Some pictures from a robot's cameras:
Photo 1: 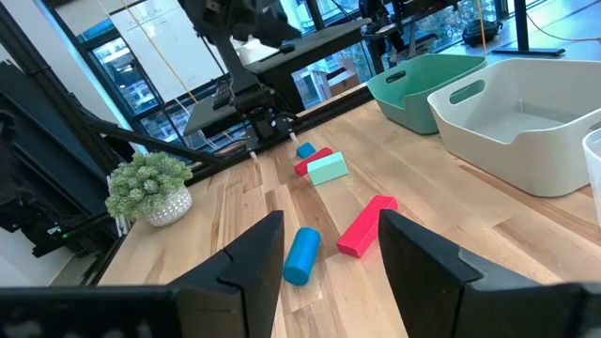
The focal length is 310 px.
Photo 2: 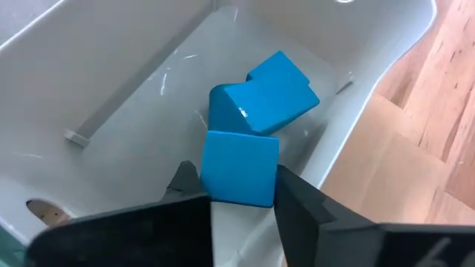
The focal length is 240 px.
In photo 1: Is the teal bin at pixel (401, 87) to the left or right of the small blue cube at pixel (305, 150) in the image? right
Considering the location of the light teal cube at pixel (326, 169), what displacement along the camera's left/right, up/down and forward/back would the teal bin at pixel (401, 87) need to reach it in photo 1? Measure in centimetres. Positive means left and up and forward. (17.1, -17.6, -15.1)
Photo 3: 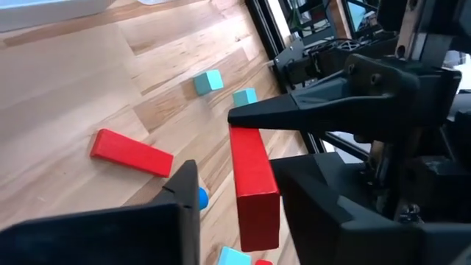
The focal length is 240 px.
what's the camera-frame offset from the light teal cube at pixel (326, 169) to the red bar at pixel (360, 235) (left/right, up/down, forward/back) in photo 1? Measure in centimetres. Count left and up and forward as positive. (-2.8, -7.5, -15.7)
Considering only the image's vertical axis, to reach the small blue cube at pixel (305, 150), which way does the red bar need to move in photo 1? up
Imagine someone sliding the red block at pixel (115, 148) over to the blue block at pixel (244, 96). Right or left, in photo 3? right
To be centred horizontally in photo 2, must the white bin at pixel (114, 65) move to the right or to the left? right
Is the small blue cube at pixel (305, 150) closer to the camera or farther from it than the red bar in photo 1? farther
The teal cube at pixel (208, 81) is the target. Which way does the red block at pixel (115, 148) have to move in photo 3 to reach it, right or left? right
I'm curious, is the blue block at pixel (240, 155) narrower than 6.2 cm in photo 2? Yes.
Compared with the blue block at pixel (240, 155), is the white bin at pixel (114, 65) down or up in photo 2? up
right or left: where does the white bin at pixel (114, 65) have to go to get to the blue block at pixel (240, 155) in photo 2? right
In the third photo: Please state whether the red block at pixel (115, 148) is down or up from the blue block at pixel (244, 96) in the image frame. down
